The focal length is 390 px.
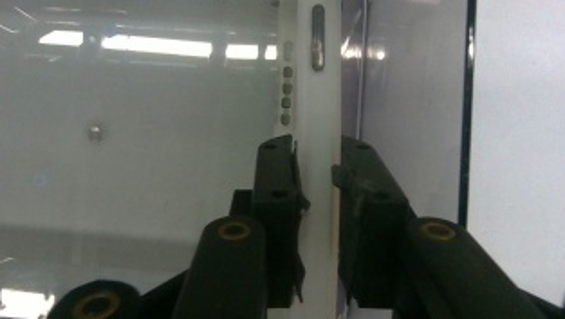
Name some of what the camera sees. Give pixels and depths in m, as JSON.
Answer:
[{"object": "tiny screw", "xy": [96, 132], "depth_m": 0.168}]

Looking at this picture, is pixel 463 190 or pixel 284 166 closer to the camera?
pixel 284 166

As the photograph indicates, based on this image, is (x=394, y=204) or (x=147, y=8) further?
(x=147, y=8)

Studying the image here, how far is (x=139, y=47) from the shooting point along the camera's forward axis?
0.169 metres

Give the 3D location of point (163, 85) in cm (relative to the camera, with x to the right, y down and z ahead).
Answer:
(-5.2, -3.2, 16.9)

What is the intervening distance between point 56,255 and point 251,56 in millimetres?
120

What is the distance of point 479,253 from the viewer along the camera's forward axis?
0.218 feet

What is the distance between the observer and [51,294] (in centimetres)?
16.7

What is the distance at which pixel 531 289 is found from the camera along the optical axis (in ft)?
0.541

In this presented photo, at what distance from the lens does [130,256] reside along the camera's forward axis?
167mm

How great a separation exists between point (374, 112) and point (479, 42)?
55mm

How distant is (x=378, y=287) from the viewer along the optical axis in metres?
0.080

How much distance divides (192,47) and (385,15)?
0.278 ft

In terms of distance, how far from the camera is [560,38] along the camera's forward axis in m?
0.168

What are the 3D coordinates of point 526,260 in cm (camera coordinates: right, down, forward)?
(10.1, 4.2, 16.5)

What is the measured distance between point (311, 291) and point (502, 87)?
13.1 cm

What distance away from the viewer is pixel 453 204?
6.56 inches
